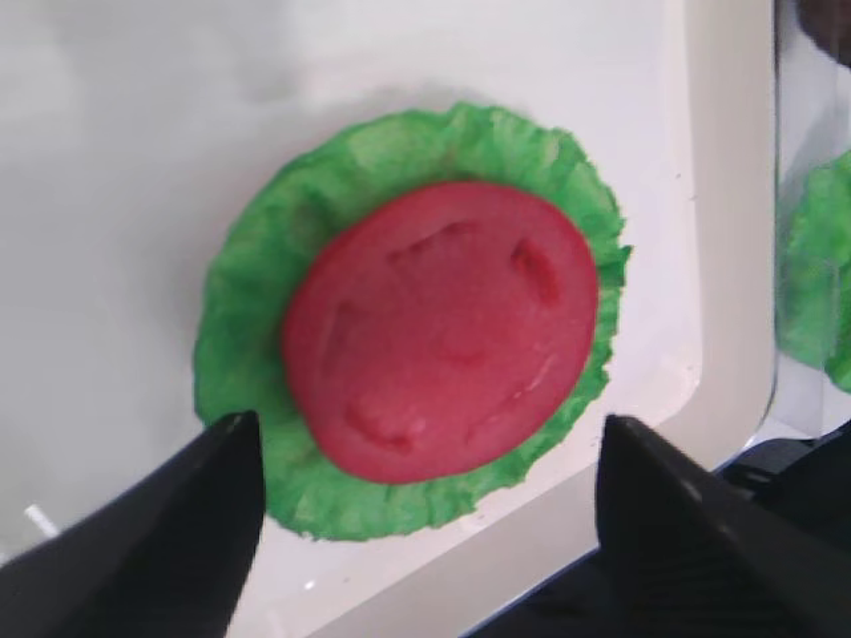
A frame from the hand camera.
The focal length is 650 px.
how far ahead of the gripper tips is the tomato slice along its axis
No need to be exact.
0.03 meters
